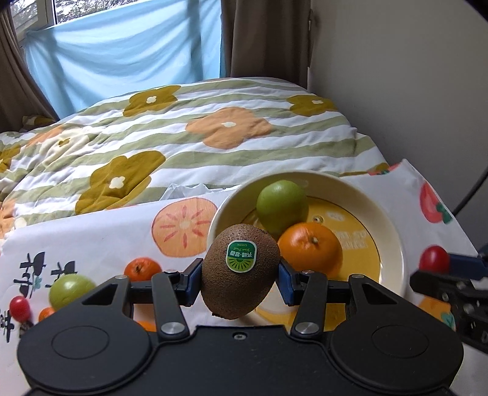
[request] From which side of the photo should a sideways-moving cover start so that the round green apple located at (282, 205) stays visible longer than the orange located at (182, 224), right or left?
a: left b: right
[reply] a
[request] If the round green apple stays put and the orange located at (182, 224) is nudged sideways toward it, is the orange located at (182, 224) nudged left or right?
a: left b: right
[reply] b
[request] If an ultrasonic sensor beside the lens pinged both, which echo would return last: the orange located at (182, 224) or the kiwi?
a: the orange b: the kiwi
[reply] a
[request] With depth measured from the camera, does `depth(the kiwi) > depth(the orange located at (182, 224))` hold?
a: no b: yes
[reply] a
